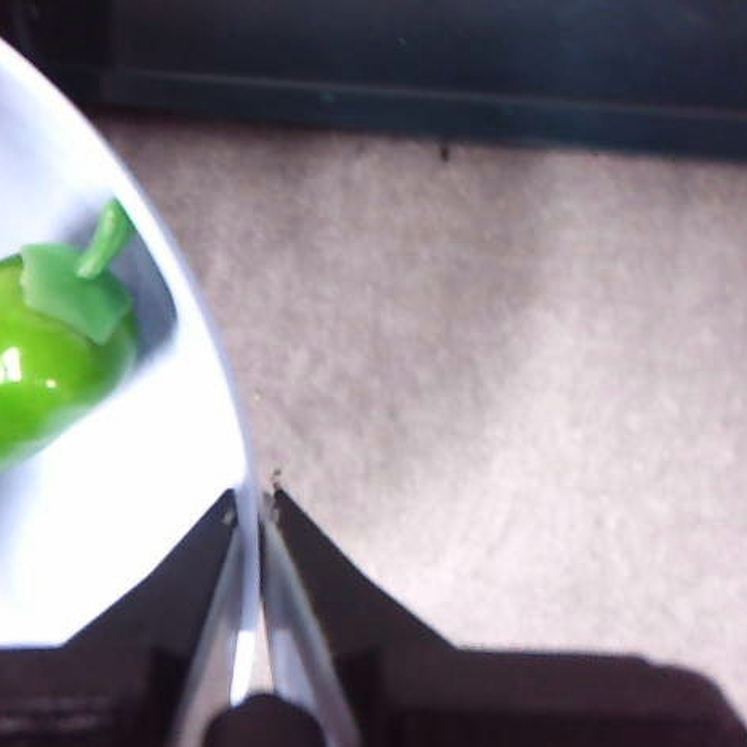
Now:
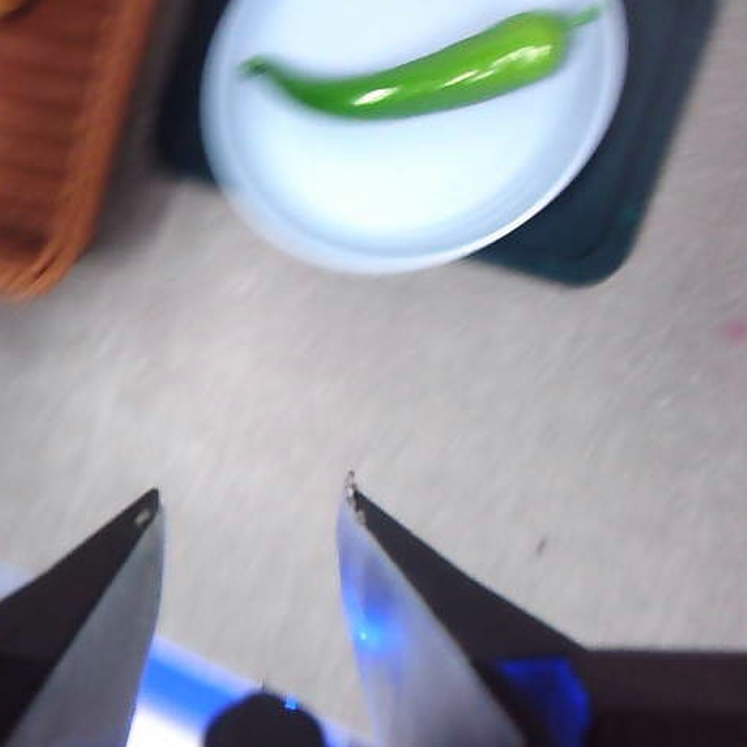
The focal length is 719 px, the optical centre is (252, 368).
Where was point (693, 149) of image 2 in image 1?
out of view
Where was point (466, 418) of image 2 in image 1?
[634, 467]
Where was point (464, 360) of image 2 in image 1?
[615, 355]
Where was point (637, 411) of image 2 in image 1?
out of view
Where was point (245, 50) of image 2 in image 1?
out of view
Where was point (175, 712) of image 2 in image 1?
out of view
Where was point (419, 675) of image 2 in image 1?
on the gripper
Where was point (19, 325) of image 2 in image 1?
out of view
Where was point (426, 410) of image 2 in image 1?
[550, 458]
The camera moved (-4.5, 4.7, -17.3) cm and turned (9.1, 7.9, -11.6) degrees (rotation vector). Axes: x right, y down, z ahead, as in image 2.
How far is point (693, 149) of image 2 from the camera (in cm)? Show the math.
Same point in image 1: out of view, so can't triangulate
Depth by eye ≈ 33.9 cm
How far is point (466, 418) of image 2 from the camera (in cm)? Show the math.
Same point in image 1: (634, 467)
Lens distortion: small
With the camera's turn undone = (634, 467) rotated by (-9.1, -7.9, 11.6) degrees = (490, 642)
Shift in y = 642 − 418 = 224 px
Pixels from centre = 642 − 368 = 274 px
Depth = (focal length × move down − pixels from centre × move ahead) / shift = (719 × 4.7 − 274 × (-17.3)) / 224 = (3379.3 − (-4740.2)) / 224 = 8119.5 / 224 = 36.2 cm
